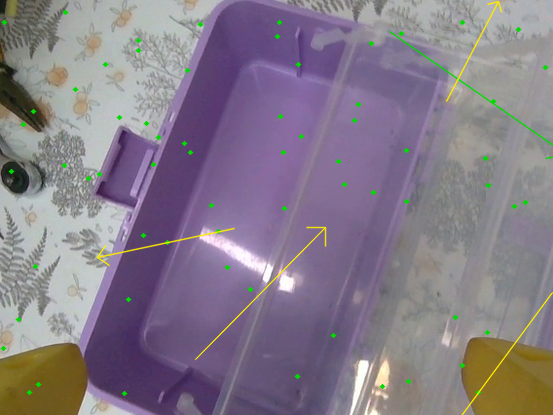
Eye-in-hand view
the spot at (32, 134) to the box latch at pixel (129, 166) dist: 14.8 cm
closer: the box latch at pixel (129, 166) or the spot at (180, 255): the box latch at pixel (129, 166)
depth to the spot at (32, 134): 32.7 cm
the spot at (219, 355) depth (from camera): 28.2 cm
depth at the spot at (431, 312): 27.5 cm
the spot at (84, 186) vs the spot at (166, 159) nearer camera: the spot at (166, 159)
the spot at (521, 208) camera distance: 28.0 cm
